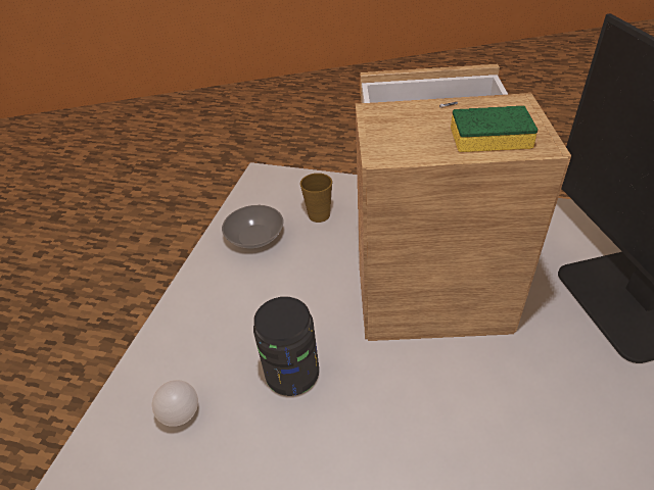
farther from camera: the bowl at column 252, row 226 than the jar at column 286, row 345? Yes or no?
Yes.
farther from camera: the point at column 539, row 270 than the point at column 284, row 313? Yes or no?
Yes.
farther from camera: the cup at column 319, row 199 than the ball at column 175, row 402? Yes or no?
Yes.
farther from camera: the point at column 310, row 483 than the point at column 354, row 285? Yes or no?
No.
farther from camera: the point at column 555, row 227 than the point at column 644, row 209? Yes or no?
Yes.
What's the camera depth reading for the point at column 564, row 342, in cm?
85
